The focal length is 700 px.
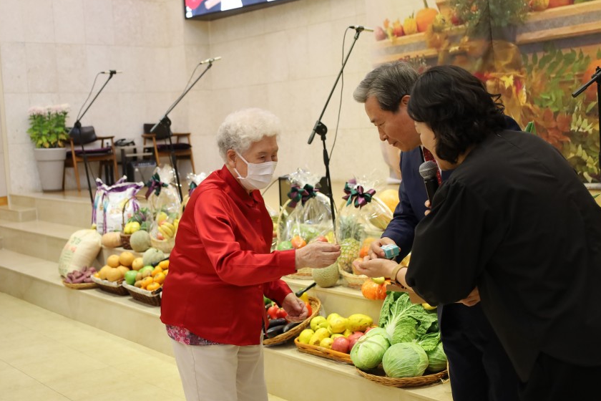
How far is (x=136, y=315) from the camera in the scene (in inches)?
192

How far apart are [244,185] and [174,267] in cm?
38

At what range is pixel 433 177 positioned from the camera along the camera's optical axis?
1949 mm

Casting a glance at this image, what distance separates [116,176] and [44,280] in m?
3.64

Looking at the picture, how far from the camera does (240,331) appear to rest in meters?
2.36

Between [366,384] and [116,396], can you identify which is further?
[116,396]

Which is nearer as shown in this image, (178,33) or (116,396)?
(116,396)

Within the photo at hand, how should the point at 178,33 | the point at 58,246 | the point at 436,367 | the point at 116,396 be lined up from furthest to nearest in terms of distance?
the point at 178,33
the point at 58,246
the point at 116,396
the point at 436,367

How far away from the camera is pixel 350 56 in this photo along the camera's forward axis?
336 inches

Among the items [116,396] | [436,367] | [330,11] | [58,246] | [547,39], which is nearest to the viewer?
[436,367]

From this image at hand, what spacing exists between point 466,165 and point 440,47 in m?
4.76

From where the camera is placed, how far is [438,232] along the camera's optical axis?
156cm

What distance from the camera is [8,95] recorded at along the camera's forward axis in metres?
9.29

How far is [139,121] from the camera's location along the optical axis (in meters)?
10.5

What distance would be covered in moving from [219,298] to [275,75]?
306 inches

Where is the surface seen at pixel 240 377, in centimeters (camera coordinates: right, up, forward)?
(-22, -63, 250)

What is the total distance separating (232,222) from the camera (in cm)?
235

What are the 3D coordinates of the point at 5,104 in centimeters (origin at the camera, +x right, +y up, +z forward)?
(-391, 127, 928)

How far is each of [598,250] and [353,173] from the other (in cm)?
737

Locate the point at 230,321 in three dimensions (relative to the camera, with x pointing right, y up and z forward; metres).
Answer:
(-0.24, -0.40, 2.35)

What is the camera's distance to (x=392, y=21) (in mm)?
6497

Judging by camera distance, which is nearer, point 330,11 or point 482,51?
point 482,51

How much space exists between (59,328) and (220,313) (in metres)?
3.50
